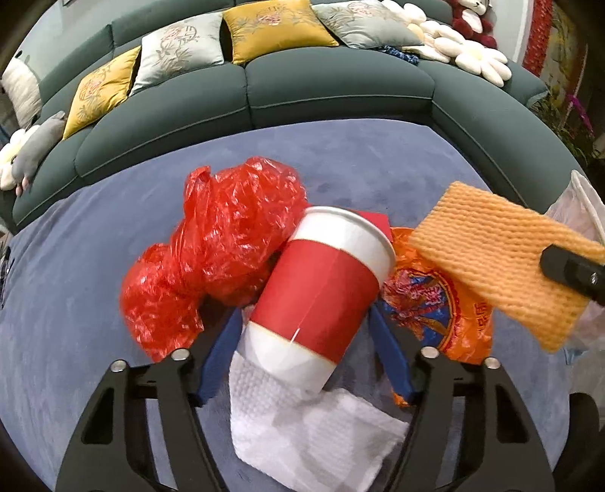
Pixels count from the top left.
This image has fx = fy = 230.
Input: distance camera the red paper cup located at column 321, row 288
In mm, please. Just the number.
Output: 100
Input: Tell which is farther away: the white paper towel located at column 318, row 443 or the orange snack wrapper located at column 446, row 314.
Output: orange snack wrapper
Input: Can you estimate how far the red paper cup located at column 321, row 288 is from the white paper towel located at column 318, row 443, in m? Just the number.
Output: 0.096
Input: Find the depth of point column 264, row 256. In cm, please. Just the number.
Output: 11.9
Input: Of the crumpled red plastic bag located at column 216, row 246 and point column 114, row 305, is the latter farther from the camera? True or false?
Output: True.
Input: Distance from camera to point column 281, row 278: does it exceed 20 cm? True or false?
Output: False.
